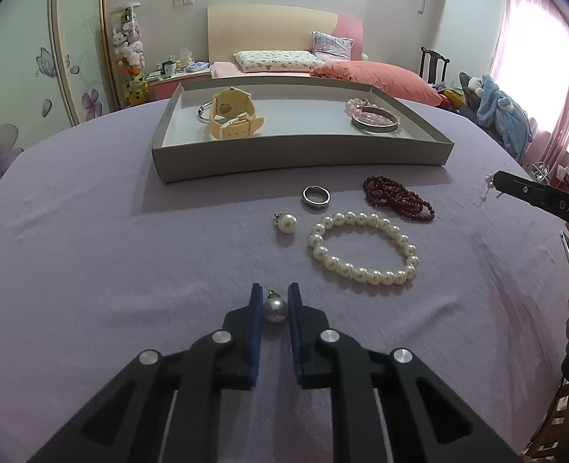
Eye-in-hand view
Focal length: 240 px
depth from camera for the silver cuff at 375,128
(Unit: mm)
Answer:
264
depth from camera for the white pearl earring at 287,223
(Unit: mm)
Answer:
157
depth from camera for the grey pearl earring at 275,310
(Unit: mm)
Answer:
118
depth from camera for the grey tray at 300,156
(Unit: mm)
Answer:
197
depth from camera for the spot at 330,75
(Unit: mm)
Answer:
1205
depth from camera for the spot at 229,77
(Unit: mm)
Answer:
297
